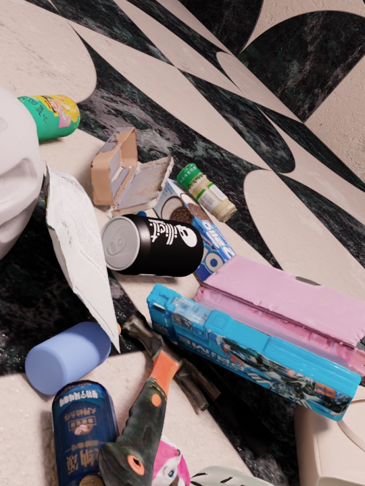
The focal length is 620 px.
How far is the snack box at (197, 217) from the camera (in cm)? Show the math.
Edges: (163, 186), (221, 266)
True size ≈ 16.0 cm
Apparent size = √((221 − 163)² + (266 − 186)²) = 99 px
Depth = focal length × true size / apparent size = 620 × 16.0 / 99 = 100.2 cm
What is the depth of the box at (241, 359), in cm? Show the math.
Edges: (147, 303), (352, 400)
True size ≈ 27.0 cm
Apparent size = √((352 − 147)² + (400 − 303)²) = 227 px
Depth = focal length × true size / apparent size = 620 × 27.0 / 227 = 73.7 cm
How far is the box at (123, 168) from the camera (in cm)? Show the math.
Edges: (164, 156), (118, 215)
True size ≈ 12.0 cm
Apparent size = √((164 − 118)² + (215 − 156)²) = 75 px
Depth = focal length × true size / apparent size = 620 × 12.0 / 75 = 99.2 cm
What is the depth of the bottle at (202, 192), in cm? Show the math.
Edges: (182, 169), (230, 217)
True size ≈ 11.4 cm
Apparent size = √((230 − 182)² + (217 − 169)²) = 68 px
Depth = focal length × true size / apparent size = 620 × 11.4 / 68 = 103.9 cm
